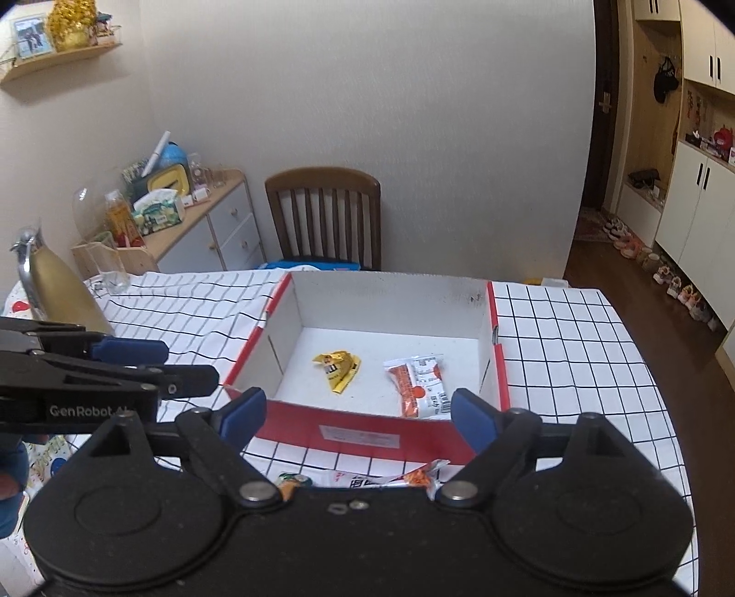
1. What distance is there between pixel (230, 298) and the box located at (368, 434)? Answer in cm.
approx 41.1 centimeters
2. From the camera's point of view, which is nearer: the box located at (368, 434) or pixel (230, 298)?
The box located at (368, 434), by the look of it.
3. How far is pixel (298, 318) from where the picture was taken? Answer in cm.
Roughly 50.8 centimeters.
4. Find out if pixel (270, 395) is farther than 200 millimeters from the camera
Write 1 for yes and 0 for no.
1
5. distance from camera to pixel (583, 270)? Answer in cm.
That's 184.6 centimeters.
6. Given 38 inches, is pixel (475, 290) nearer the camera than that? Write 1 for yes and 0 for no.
1
